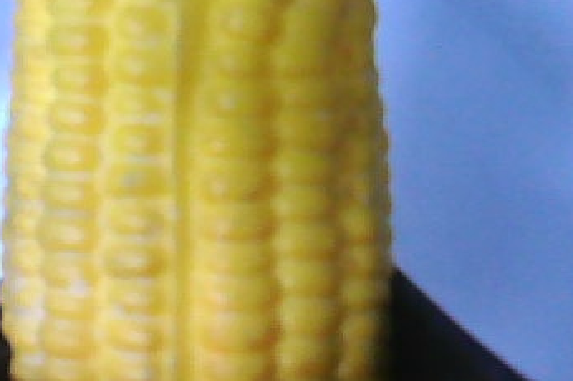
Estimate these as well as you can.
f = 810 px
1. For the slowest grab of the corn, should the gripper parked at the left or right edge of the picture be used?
right
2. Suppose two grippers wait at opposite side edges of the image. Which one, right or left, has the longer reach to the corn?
right
